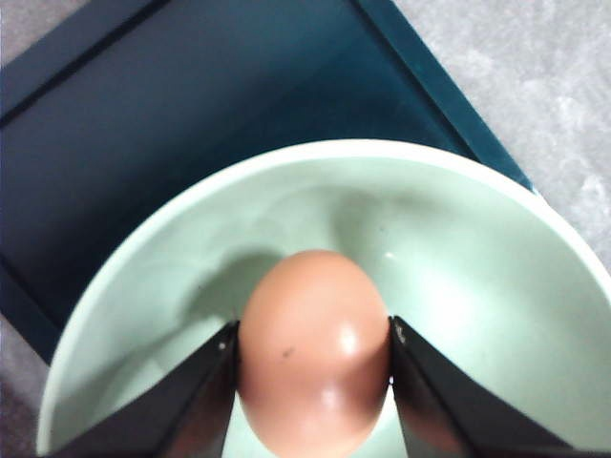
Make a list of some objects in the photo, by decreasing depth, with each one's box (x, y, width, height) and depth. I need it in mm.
dark blue tray: [0, 0, 530, 361]; 144 mm
light green bowl: [37, 140, 574, 313]; 127 mm

